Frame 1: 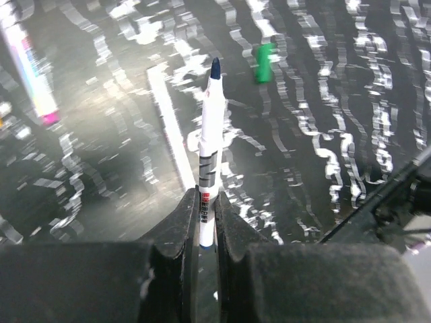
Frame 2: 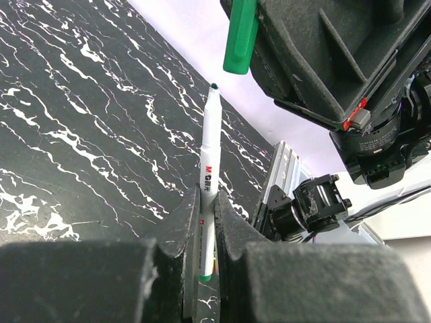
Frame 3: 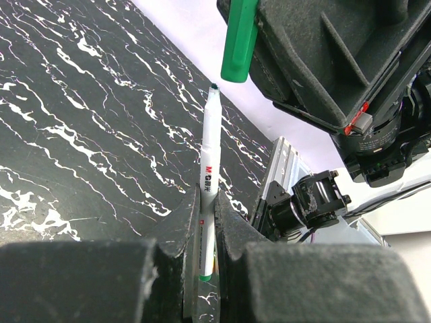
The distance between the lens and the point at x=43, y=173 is 11.7 inches.
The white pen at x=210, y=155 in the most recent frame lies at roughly 5.0 inches from the camera.
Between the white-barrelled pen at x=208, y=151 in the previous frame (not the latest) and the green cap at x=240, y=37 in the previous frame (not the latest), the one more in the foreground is the green cap.
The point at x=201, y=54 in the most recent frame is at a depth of 26.4 inches.
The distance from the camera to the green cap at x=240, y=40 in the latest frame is 3.7 inches.
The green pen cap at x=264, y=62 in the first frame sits 11.3 inches from the camera.
